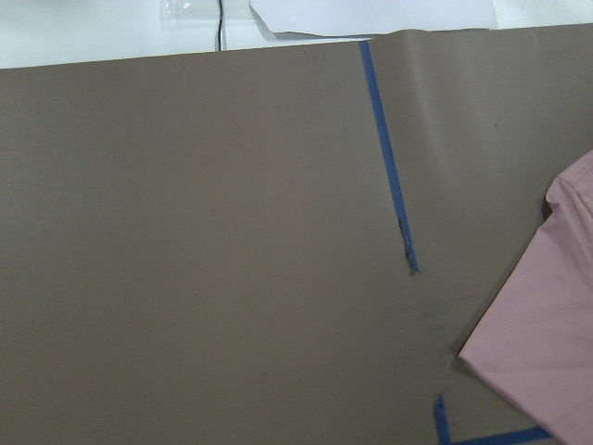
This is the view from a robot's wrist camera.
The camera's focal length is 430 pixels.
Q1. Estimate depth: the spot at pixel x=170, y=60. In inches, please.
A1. Around 17 in.

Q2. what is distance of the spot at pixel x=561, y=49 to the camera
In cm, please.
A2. Around 48 cm.

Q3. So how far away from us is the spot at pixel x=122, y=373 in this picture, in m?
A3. Around 0.36 m.

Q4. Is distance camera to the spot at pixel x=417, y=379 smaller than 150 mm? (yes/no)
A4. No.

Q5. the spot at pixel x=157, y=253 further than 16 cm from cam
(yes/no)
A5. Yes.

